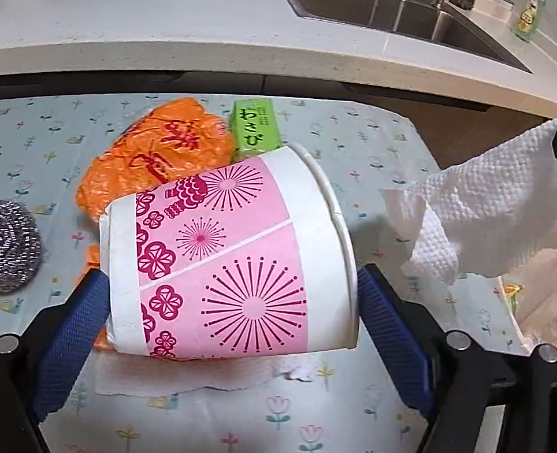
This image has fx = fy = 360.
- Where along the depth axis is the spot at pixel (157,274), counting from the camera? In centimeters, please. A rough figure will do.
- It's 11 cm away.
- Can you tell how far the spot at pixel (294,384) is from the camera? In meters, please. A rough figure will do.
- Around 0.23 m.
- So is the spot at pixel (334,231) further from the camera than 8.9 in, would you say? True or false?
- false
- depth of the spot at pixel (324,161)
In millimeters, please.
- Around 368 mm.
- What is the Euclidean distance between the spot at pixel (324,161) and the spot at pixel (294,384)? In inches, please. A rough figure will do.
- About 9 in.
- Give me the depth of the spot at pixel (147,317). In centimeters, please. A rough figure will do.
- Depth: 11 cm.
